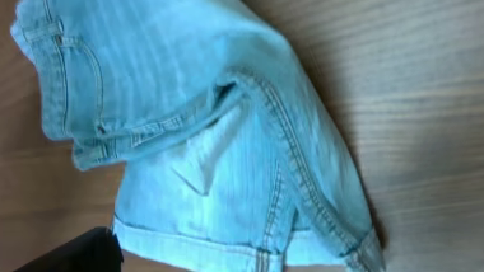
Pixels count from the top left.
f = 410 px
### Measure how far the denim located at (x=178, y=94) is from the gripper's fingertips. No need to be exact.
about 285 millimeters

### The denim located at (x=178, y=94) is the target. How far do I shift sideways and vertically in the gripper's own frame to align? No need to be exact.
left 110 millimeters, down 72 millimeters

